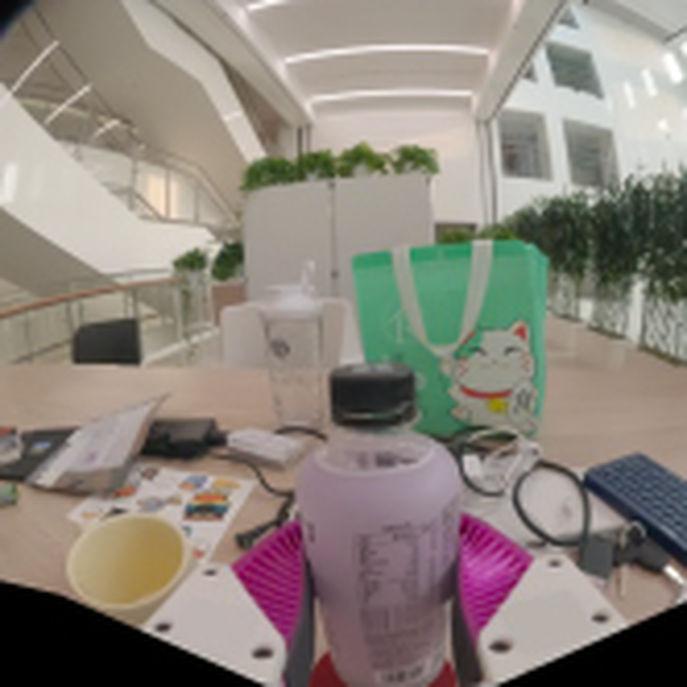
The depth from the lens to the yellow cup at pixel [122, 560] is 7 inches.
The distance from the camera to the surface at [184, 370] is 38 inches.
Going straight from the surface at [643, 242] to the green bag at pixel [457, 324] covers 115 inches.
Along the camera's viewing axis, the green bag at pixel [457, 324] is 17 inches out.
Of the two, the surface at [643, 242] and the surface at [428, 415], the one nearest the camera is the surface at [428, 415].
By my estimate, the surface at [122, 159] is 159 inches from the camera.
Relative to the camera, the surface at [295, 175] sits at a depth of 111 inches.
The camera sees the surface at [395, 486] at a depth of 3 inches.
